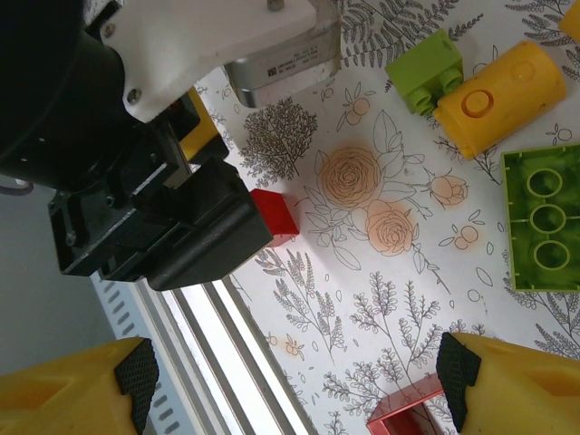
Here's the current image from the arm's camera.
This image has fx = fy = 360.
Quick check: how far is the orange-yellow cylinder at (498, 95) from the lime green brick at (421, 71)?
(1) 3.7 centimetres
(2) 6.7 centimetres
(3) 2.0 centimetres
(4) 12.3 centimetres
1
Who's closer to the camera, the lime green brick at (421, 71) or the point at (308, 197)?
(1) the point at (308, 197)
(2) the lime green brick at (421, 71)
2
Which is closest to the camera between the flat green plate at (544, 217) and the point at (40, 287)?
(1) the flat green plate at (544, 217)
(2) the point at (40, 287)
1
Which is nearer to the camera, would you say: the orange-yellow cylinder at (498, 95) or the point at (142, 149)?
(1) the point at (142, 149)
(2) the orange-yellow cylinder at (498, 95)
1
